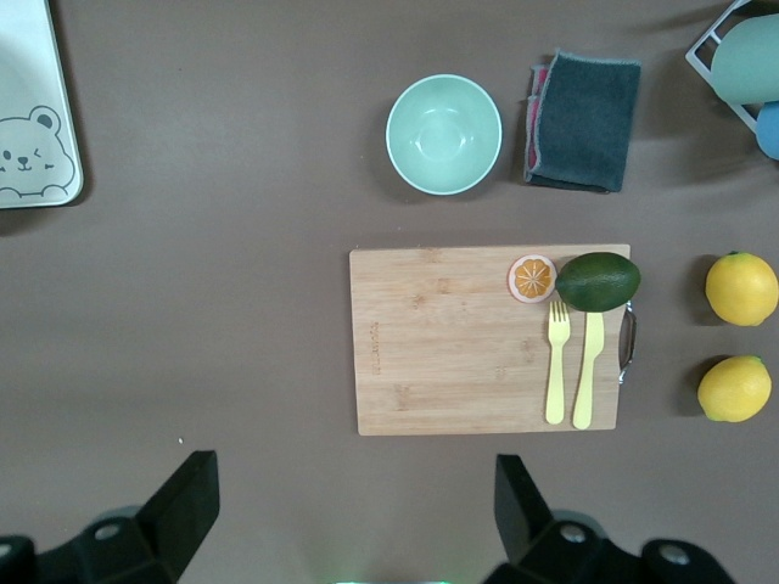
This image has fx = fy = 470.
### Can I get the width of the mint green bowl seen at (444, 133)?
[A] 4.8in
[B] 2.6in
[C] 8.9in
A

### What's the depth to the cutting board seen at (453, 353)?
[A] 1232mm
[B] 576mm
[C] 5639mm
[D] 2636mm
B

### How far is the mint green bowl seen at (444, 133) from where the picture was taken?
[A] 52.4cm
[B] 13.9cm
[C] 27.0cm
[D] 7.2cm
A

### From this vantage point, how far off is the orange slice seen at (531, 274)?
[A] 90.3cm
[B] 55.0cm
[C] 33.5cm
B

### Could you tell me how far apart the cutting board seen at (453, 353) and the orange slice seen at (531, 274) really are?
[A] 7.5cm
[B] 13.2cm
B

